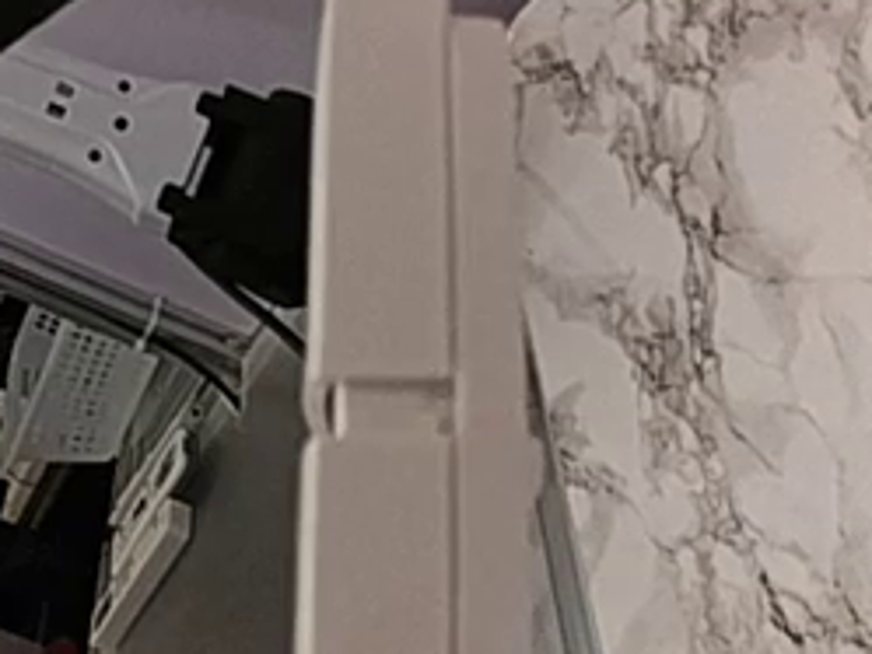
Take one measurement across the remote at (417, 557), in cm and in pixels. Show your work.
Physical size ≈ 1.5 cm
Endpoints: (295, 557), (534, 557)
Size in pixels = 534 - 295 = 239 px
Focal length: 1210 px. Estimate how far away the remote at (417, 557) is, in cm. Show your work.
Distance from the camera = focal length × physical size / size in pixels = 1210 × 1.5 / 239 = 7.6 cm
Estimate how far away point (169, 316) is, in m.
0.877
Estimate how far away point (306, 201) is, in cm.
53.4
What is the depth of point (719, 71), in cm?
46.4
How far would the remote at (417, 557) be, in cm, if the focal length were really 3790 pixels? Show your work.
Distance from the camera = focal length × physical size / size in pixels = 3790 × 1.5 / 239 = 23.8 cm
